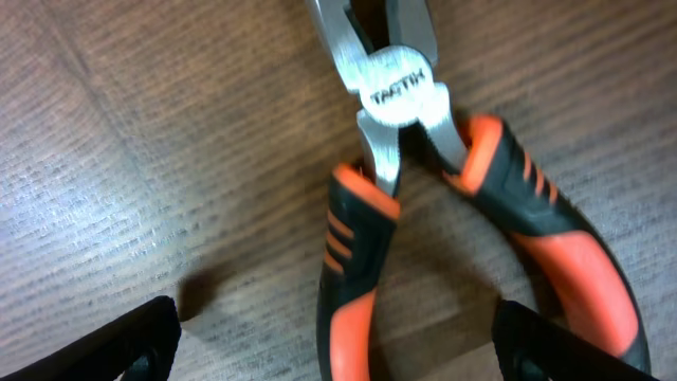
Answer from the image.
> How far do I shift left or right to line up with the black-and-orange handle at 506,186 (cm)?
right: 3.7cm
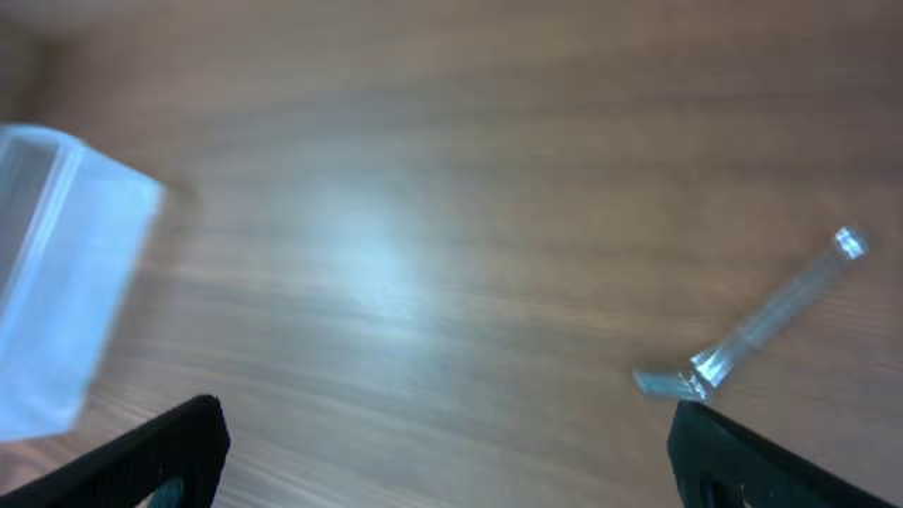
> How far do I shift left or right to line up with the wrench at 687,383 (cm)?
right: 13.6cm
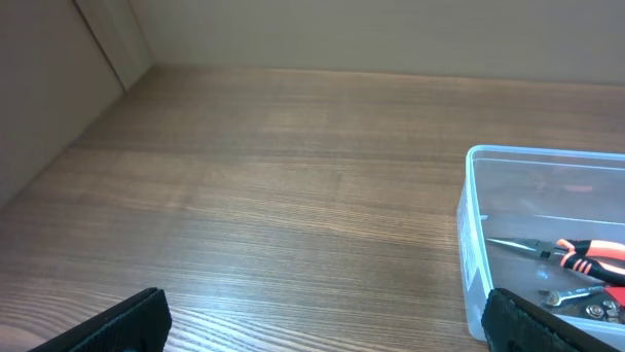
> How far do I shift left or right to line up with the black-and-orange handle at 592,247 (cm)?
right: 29.0cm
